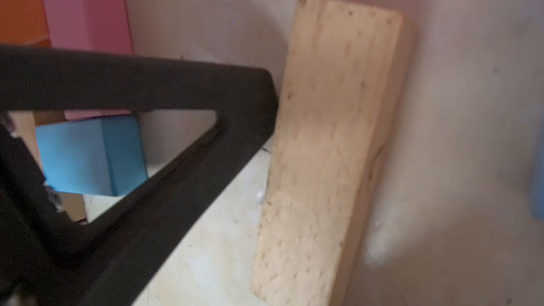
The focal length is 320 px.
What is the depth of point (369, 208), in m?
0.09
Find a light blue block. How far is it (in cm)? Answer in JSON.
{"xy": [90, 152], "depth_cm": 12.2}
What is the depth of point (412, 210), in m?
0.08
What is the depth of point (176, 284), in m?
0.13
